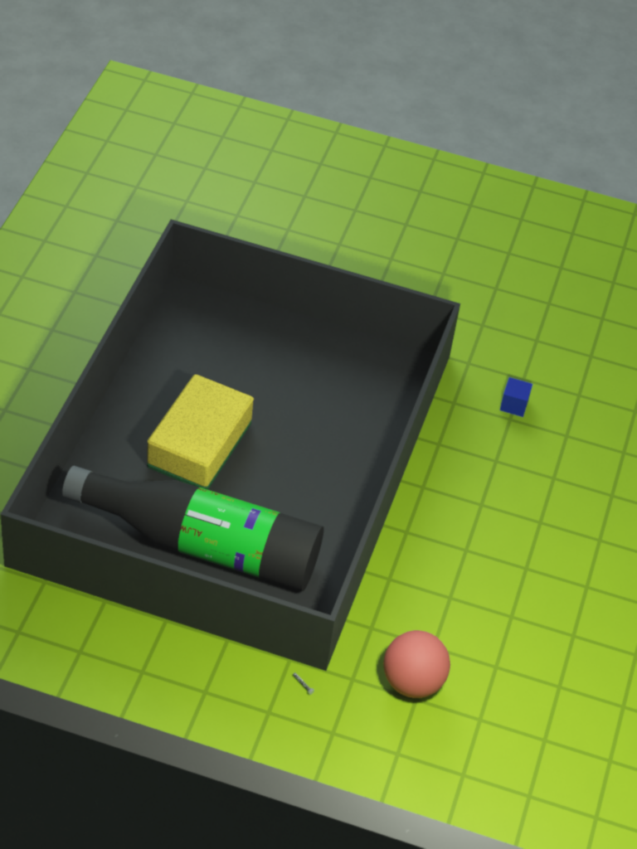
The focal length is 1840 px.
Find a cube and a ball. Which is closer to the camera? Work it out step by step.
Cube: at (516, 397), depth ≈ 177.9 cm
Ball: at (416, 664), depth ≈ 153.4 cm
Depths: 153.4 < 177.9
Closer: ball
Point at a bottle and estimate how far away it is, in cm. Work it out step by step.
Position in the image: (206, 525)
Endpoints: (65, 480), (316, 559)
Size in the image = √((316 - 65)² + (559 - 480)²) = 263 px
True size ≈ 23.4 cm
Depth = focal length · true size / size in the image = 1840 · 23.4 / 263 = 163.7 cm
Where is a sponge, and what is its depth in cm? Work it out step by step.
Position in the image: (199, 432)
Endpoints: (170, 477), (228, 387)
Size in the image = √((228 - 170)² + (477 - 387)²) = 107 px
True size ≈ 10.3 cm
Depth = focal length · true size / size in the image = 1840 · 10.3 / 107 = 177.1 cm
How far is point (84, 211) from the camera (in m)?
1.932
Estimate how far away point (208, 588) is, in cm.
155.0
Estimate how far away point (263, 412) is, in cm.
176.6
